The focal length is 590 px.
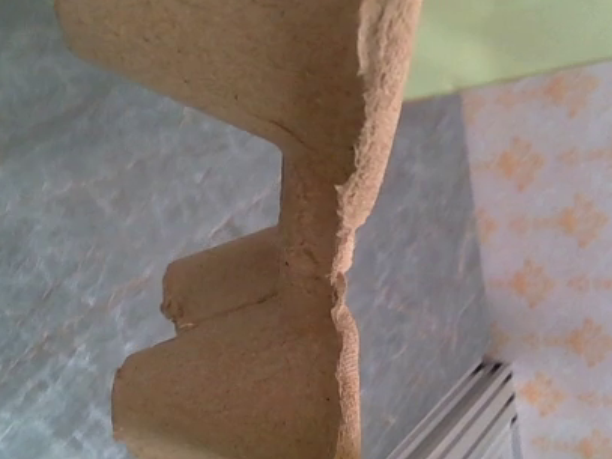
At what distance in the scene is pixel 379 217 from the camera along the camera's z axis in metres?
0.495

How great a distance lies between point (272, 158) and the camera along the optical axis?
0.395 m

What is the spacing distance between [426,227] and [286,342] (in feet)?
1.580

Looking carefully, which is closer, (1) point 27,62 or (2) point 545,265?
(1) point 27,62

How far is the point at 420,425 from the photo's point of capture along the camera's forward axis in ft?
1.773

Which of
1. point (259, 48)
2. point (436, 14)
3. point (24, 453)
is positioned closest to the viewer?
point (259, 48)

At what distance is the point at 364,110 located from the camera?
0.076 meters

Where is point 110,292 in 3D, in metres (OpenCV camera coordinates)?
(-0.097, 0.032, 0.298)

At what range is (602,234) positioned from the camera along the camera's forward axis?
2.039 feet

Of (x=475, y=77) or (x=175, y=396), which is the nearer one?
(x=175, y=396)

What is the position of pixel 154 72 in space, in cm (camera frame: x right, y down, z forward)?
(-2.2, -2.3, 8.9)

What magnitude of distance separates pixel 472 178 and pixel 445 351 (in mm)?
222

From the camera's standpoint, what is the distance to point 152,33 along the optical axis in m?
0.086

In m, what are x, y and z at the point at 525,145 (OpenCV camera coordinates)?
(0.244, -0.093, 0.653)

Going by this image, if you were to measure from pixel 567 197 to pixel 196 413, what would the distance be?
623mm

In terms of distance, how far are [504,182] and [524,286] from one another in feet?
0.414

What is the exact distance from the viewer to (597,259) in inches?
24.82

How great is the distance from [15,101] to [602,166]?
0.553 meters

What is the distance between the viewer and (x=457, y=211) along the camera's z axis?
614mm

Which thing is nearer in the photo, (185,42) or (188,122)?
(185,42)

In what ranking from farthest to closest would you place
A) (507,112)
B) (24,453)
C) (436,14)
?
(507,112), (436,14), (24,453)

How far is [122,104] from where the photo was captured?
309mm

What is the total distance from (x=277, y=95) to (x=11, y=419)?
23.7 cm
